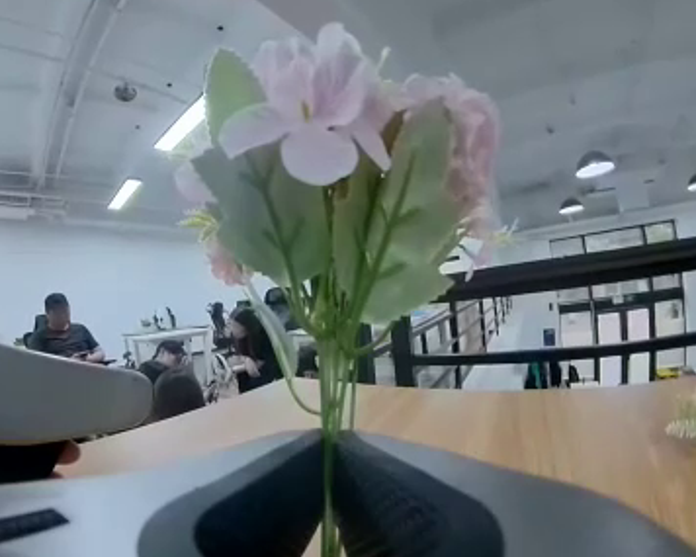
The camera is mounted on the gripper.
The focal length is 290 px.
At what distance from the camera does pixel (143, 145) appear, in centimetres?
361 centimeters

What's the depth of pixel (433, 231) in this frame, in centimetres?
10 centimeters

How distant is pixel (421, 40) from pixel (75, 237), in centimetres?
600 centimeters

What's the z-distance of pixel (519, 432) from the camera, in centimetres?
40 centimeters

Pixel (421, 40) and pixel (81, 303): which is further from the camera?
pixel (81, 303)

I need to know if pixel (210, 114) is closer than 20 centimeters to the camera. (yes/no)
yes

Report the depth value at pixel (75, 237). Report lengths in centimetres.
399 centimeters

